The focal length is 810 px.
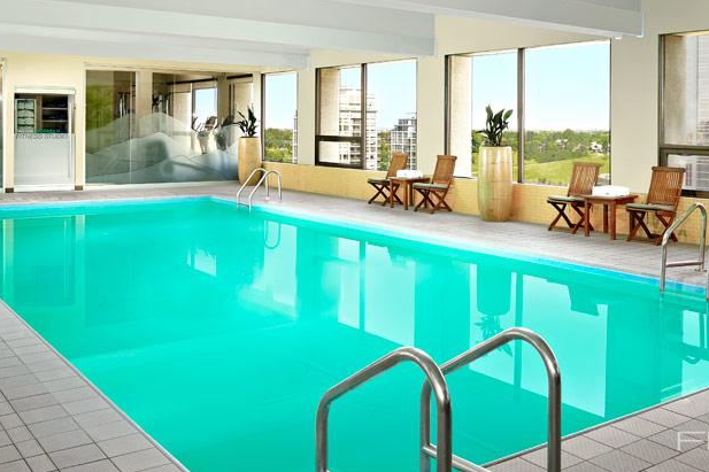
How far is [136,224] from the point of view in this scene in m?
12.0

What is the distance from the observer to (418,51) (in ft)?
38.1

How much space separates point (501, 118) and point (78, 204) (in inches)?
291

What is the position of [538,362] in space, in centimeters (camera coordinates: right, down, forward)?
(121, 83, 527)

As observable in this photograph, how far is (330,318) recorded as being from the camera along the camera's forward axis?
6.44 metres

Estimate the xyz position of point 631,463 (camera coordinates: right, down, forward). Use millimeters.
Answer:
(1079, 884, 3130)

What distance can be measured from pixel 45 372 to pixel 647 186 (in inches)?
274

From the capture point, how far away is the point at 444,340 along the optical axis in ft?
19.0

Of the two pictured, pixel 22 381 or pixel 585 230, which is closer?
pixel 22 381

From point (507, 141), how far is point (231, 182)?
8.42 m

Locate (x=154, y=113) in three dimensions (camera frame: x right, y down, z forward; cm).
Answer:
(-412, -256, 1699)

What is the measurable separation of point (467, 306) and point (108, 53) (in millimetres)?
8404

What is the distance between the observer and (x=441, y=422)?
2162 mm

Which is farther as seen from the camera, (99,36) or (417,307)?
(99,36)

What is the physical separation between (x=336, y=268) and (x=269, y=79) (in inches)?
380

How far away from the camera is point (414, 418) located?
4.26m

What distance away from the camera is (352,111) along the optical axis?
14.7m

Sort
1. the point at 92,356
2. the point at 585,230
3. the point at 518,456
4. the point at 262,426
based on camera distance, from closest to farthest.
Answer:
the point at 518,456 < the point at 262,426 < the point at 92,356 < the point at 585,230

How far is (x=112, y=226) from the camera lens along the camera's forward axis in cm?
1174

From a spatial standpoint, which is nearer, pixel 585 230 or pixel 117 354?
pixel 117 354

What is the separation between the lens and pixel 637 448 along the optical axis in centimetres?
328

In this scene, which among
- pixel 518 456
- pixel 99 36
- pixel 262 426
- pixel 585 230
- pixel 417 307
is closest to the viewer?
pixel 518 456

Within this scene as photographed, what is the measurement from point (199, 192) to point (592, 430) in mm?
13169
